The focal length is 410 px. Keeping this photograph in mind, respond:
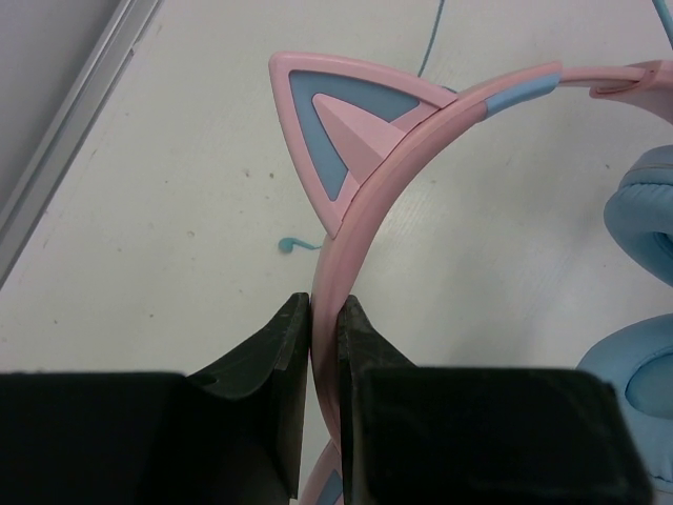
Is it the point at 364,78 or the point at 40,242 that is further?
the point at 40,242

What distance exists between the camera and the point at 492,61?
439 millimetres

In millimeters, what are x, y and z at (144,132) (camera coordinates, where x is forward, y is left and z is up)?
(452, 216, 140)

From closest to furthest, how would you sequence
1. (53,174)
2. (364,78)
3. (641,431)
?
(364,78) → (641,431) → (53,174)

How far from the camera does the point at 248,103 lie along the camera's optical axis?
1.472ft

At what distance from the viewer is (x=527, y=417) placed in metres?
0.03

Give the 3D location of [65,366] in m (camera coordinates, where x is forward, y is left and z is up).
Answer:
(0.444, 0.299, -0.118)

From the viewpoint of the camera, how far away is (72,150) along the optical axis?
1.513ft

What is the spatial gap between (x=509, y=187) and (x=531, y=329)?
0.493 ft

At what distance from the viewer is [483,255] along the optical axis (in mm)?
431

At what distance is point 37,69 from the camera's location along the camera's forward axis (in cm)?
44.6

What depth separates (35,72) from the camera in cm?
44.5

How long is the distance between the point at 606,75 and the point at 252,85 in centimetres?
39.0

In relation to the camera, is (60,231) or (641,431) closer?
(641,431)

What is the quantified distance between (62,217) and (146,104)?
6.15 inches

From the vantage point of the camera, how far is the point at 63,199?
0.45 metres

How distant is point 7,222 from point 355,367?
55.3 centimetres
